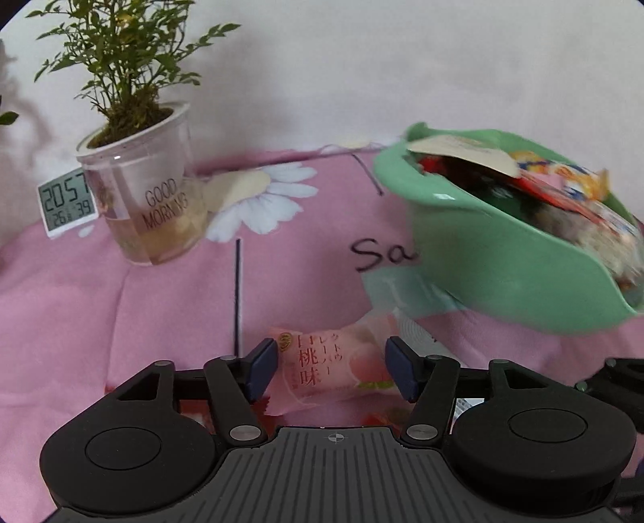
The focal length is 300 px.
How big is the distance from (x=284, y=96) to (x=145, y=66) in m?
0.195

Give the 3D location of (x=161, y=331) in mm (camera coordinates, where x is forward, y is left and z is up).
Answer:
(178, 117, -39)

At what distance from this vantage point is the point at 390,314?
196 millimetres

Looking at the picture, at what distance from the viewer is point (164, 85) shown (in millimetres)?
182

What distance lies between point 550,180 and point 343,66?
0.907ft

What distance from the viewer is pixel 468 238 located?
0.457ft

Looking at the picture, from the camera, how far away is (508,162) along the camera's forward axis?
5.47 inches

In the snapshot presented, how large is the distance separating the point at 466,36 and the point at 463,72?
0.062 meters

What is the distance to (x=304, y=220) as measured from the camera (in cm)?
26.5

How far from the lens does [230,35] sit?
0.776 feet

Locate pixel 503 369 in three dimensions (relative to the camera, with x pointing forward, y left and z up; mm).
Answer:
(82, -55, -31)

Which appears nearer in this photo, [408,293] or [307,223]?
[408,293]

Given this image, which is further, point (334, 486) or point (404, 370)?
point (404, 370)

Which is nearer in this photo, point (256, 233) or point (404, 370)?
point (404, 370)

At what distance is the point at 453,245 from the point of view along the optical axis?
0.493 feet

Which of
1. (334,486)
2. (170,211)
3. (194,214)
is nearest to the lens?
(334,486)

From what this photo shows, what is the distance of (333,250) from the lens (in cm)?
23.9

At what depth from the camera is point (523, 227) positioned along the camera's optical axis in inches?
4.40

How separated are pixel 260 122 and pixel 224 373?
327 mm

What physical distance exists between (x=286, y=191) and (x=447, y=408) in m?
0.266

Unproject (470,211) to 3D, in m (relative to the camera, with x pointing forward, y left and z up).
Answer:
(0.126, -0.063, 0.029)

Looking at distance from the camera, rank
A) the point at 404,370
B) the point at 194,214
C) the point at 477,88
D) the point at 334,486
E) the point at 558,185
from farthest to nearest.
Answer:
the point at 477,88 > the point at 194,214 > the point at 558,185 > the point at 404,370 > the point at 334,486
